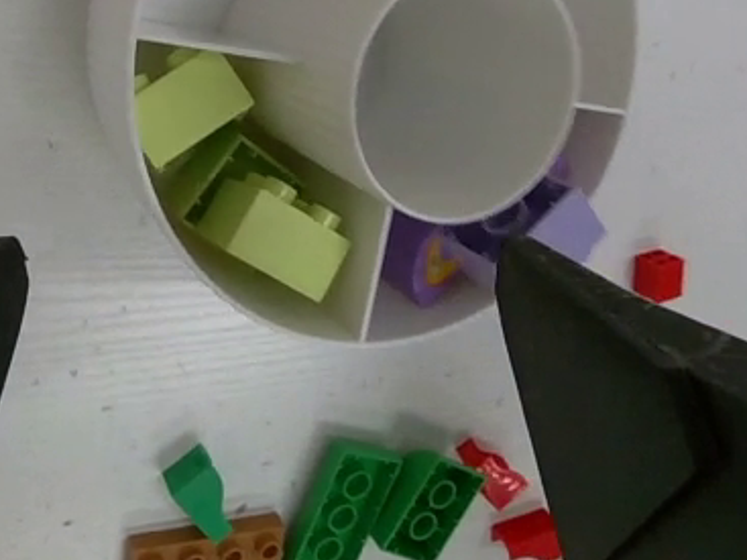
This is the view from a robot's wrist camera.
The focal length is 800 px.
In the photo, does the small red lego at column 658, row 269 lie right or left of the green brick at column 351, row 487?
right

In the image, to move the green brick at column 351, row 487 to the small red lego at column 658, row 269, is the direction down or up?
up

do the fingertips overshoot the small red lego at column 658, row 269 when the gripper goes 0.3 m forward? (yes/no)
yes

